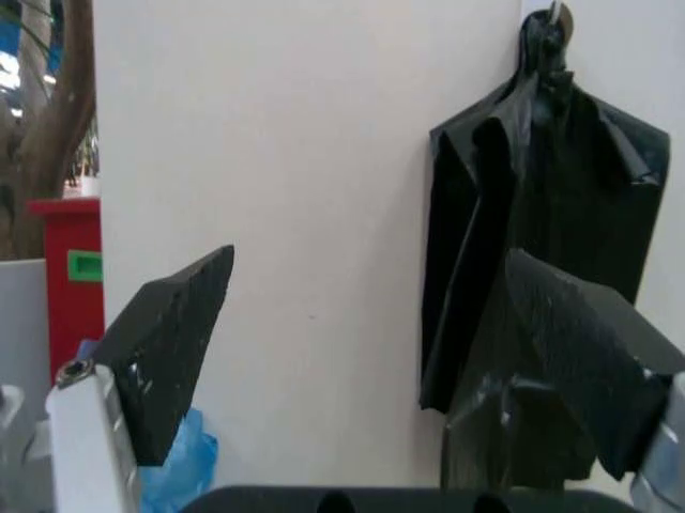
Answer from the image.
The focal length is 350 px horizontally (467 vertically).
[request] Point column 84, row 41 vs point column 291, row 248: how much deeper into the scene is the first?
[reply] 20.5 cm.
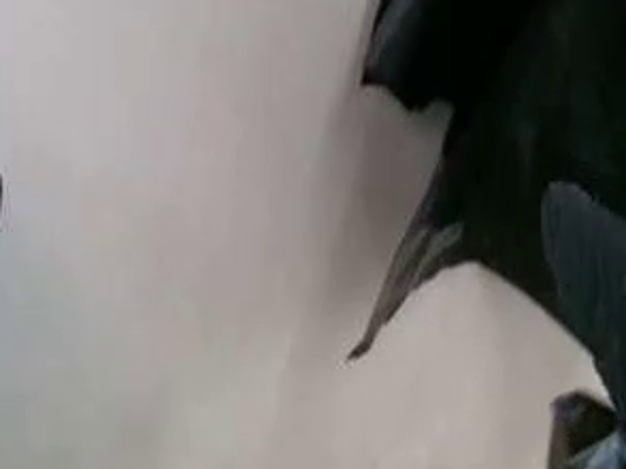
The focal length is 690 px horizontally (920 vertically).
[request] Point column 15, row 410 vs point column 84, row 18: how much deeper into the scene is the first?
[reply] 12.3 cm.
